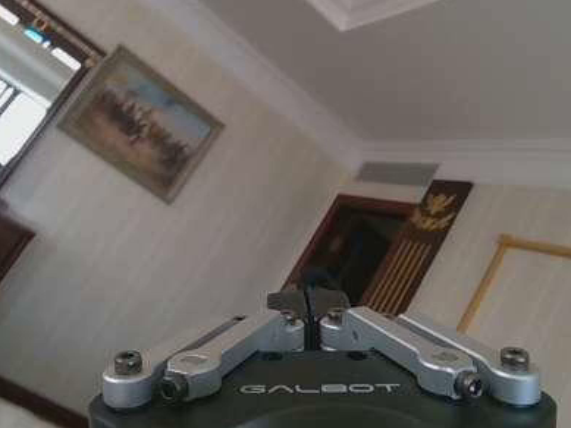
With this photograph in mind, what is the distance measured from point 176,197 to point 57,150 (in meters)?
0.741

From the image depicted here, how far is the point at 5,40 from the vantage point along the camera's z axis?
2.953 metres

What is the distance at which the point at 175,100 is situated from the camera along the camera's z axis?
3445 mm

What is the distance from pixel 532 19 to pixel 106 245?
2494 mm

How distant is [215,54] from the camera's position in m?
3.531

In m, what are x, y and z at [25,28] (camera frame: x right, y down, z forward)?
(-1.391, -0.993, 2.989)

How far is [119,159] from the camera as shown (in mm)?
3333

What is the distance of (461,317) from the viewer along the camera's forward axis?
2615 millimetres

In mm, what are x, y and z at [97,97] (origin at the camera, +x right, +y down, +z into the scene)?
(-1072, -667, 3237)

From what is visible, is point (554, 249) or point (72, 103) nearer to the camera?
point (554, 249)

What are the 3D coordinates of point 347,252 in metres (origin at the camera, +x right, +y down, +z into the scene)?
(0.406, 0.251, 3.871)

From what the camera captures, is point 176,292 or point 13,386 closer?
point 13,386

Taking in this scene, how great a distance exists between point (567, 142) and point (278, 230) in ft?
6.112

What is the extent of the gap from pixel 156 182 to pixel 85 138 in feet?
1.583

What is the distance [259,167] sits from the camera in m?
3.755

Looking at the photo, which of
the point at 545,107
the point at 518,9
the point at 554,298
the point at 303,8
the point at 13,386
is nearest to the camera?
the point at 518,9

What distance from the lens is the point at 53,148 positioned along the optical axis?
3.169 metres

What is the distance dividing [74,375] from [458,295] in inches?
85.94

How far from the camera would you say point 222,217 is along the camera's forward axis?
3.678 metres

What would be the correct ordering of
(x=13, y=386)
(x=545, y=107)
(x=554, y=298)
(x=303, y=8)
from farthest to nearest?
(x=13, y=386) > (x=303, y=8) > (x=545, y=107) > (x=554, y=298)

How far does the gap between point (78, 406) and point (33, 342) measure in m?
0.469

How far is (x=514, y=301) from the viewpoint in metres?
2.441
